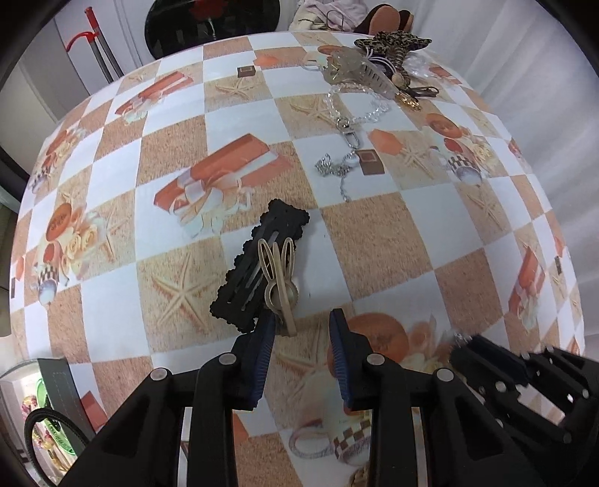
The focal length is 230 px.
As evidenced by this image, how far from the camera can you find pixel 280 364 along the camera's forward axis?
0.396 ft

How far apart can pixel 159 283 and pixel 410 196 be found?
0.189m

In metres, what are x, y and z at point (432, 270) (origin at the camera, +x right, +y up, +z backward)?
(0.092, -0.010, -0.144)

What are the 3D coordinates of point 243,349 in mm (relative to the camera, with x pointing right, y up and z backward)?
(-22, -36, -81)

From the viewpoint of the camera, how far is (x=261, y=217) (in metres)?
0.139

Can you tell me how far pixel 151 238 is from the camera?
0.444 ft

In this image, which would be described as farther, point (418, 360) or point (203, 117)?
point (203, 117)

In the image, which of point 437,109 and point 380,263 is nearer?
point 380,263

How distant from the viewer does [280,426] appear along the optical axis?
0.109m

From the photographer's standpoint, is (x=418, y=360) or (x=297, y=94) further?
(x=297, y=94)

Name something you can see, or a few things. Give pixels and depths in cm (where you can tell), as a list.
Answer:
- silver chain (337, 169)
- beige rabbit clip (279, 277): 12.6 cm
- clear bead chain (359, 109)
- black hair clip (242, 278): 12.7 cm
- bench (374, 232): 14.8 cm

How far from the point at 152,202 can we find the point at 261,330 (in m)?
0.128

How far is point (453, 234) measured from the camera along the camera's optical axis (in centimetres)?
15.5

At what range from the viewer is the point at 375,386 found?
6.7cm

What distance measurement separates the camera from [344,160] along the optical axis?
164 mm

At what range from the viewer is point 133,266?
12.9cm

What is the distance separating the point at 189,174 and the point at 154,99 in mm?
143

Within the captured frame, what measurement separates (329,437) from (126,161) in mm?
267
